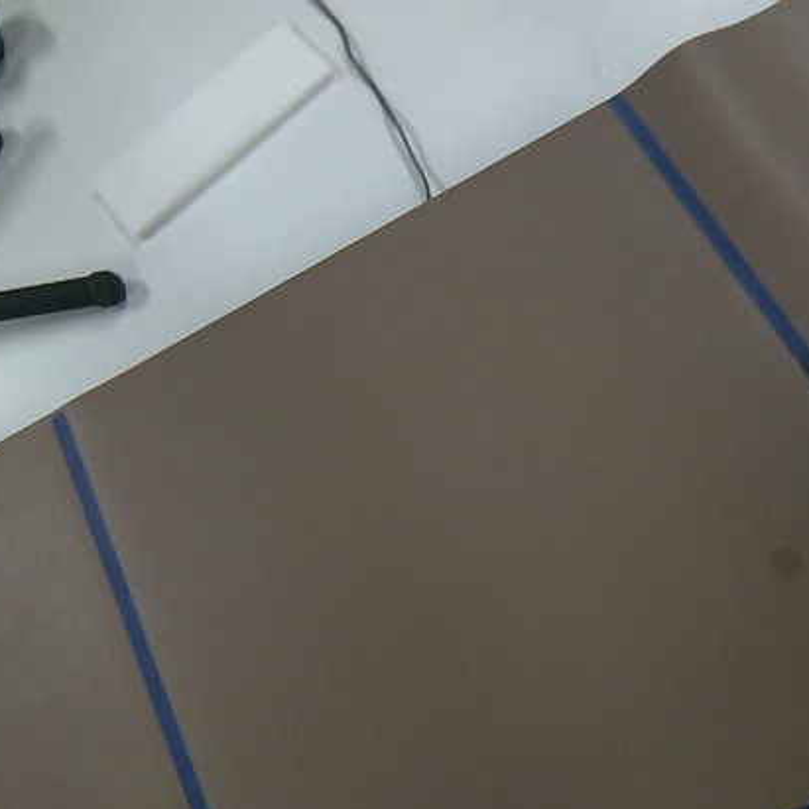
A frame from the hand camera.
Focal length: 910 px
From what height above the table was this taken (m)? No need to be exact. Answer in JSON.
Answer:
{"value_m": 0.48}
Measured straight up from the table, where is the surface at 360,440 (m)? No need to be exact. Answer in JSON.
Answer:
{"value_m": 0.00}
